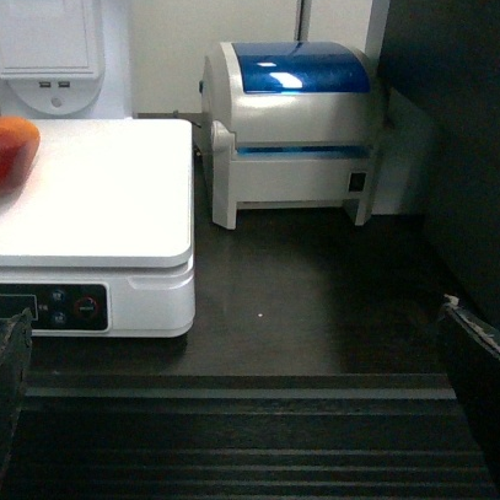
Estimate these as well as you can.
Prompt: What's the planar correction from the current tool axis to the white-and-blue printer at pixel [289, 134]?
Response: Right: 9.1 centimetres, then down: 10.3 centimetres

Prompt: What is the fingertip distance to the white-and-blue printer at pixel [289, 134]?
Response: Around 40.9 centimetres

